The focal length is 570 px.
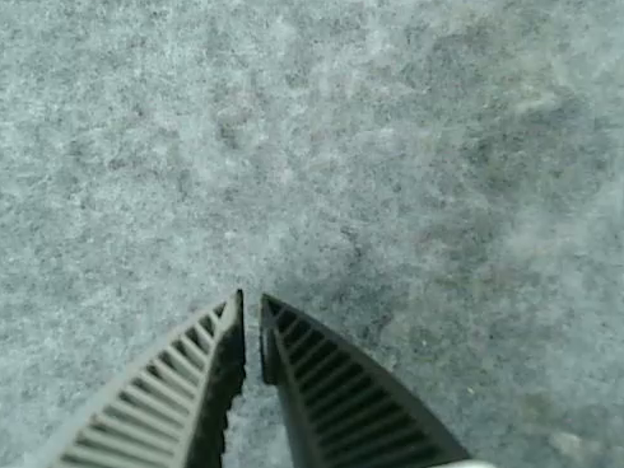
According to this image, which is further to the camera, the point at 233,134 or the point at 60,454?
the point at 233,134

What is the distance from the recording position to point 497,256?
0.159m

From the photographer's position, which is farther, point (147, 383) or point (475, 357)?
point (475, 357)

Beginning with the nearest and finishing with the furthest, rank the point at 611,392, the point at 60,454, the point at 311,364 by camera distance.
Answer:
the point at 60,454 → the point at 311,364 → the point at 611,392

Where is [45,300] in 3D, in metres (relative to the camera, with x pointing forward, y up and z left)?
(0.154, -0.018, 0.072)

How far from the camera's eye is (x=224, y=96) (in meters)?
0.172

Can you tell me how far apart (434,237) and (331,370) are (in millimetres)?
65

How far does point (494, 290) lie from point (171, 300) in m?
0.088

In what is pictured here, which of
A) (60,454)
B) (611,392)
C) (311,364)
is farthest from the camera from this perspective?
(611,392)

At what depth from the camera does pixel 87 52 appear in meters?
0.176

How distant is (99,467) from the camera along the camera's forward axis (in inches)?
3.33

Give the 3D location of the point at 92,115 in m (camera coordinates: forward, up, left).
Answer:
(0.170, 0.035, 0.065)

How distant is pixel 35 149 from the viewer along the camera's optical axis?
16.7 cm

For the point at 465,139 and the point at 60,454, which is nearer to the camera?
the point at 60,454

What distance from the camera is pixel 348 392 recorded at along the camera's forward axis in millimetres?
101

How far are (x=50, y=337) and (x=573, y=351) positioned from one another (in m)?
0.139

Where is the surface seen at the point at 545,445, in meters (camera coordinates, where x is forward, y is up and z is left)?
(0.148, -0.055, -0.060)

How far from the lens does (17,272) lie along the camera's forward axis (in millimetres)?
156

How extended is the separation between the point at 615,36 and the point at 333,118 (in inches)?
3.63

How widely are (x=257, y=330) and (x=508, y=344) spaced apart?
6.7cm

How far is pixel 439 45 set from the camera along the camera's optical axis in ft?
0.583

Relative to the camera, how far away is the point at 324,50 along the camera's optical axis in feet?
0.581
